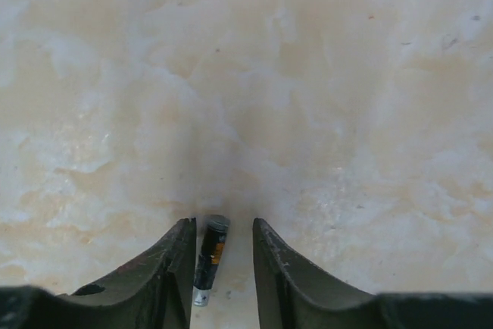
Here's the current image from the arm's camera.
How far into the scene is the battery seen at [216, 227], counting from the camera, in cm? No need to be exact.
15 centimetres.
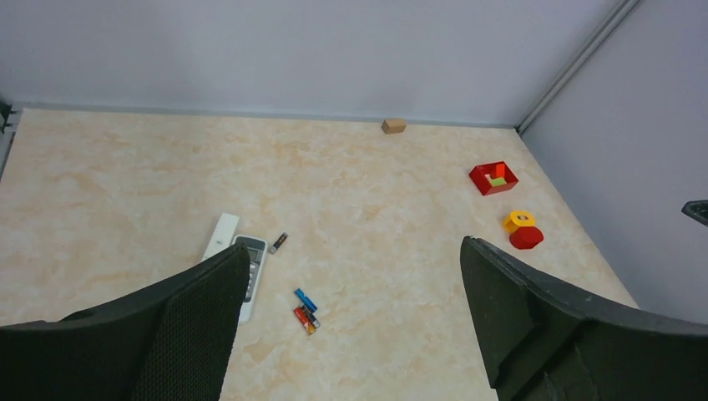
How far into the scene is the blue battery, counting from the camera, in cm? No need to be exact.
54 centimetres.
